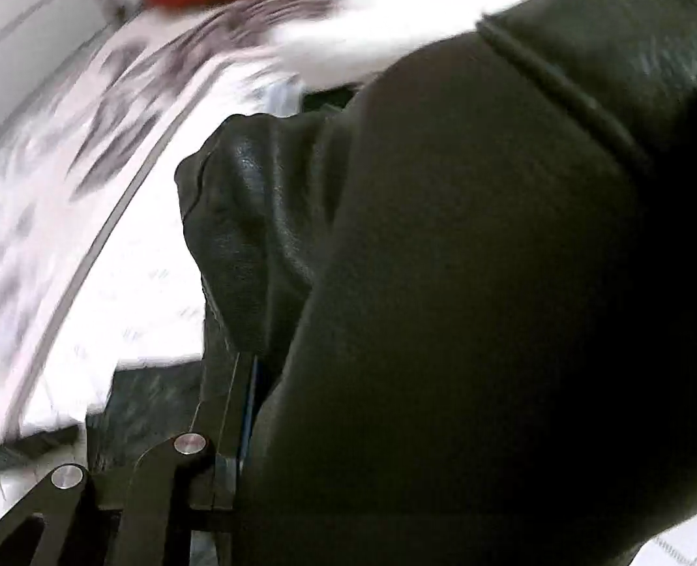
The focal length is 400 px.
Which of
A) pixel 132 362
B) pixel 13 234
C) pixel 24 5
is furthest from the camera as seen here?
pixel 24 5

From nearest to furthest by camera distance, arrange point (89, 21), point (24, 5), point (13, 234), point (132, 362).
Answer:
point (132, 362), point (13, 234), point (24, 5), point (89, 21)

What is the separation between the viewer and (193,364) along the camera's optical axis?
0.943 feet

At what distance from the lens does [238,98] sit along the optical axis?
0.482 metres

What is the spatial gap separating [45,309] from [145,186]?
0.187 m

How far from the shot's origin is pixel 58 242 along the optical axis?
0.394 metres

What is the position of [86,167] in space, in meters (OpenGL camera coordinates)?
(-0.379, 0.168, -0.473)

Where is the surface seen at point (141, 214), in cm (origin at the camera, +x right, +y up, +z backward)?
(-22.7, 7.5, -39.2)

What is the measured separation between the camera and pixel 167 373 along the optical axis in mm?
285

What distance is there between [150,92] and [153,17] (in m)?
0.591

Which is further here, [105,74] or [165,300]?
[105,74]

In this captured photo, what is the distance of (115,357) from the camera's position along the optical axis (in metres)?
0.303

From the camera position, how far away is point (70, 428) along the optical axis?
26.5 cm

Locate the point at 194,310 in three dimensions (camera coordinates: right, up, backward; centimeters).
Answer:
(-12.9, -2.4, -31.9)

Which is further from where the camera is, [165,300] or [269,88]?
[269,88]

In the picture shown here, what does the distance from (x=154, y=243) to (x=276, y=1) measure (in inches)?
26.52

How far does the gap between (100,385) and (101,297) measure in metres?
0.094

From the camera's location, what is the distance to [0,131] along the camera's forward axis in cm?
100.5

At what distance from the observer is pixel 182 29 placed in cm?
72.7

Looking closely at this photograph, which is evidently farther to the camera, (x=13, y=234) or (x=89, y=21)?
(x=89, y=21)

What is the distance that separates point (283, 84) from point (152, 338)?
0.359 m

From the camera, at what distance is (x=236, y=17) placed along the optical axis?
2.262ft

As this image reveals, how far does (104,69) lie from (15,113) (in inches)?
32.18
